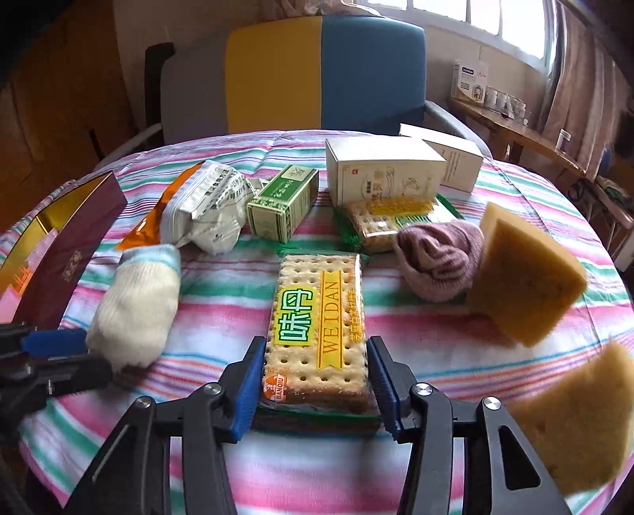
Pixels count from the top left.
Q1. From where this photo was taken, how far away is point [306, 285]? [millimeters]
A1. 131 millimeters.

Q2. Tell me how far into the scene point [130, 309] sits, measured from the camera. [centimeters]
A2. 9.8 centimeters.

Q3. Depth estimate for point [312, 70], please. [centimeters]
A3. 62.5 centimeters.

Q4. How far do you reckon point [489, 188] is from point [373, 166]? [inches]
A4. 7.7 inches.

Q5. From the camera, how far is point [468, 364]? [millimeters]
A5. 112 millimeters.

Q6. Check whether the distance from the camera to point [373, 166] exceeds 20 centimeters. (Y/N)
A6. N.

